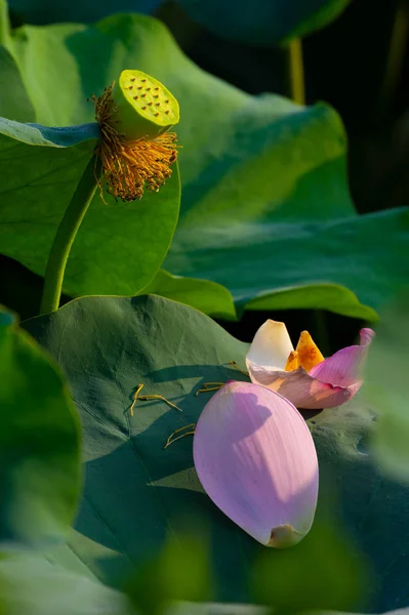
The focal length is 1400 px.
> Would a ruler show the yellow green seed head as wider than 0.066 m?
No
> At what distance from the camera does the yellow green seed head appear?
The distance between the camera and the yellow green seed head comes out to 0.71 m.
